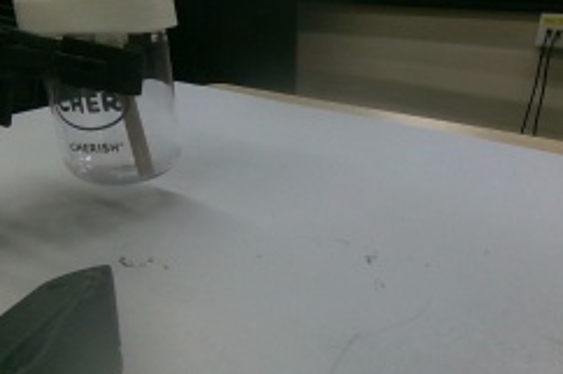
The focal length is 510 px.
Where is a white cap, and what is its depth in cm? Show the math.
Location: (68, 3)
Opposite edges: (15, 4), (173, 4)
Span in pixels = 173 - 15 = 158 px
Physical span ~ 7.8 cm
Distance from the camera = focal length * physical span / span in pixels = 510 * 7.8 / 158 = 25.2 cm
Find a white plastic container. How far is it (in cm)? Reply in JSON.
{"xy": [112, 10], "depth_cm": 25.4}
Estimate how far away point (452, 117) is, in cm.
151.1
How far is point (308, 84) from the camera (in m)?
1.69
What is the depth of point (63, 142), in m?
0.29
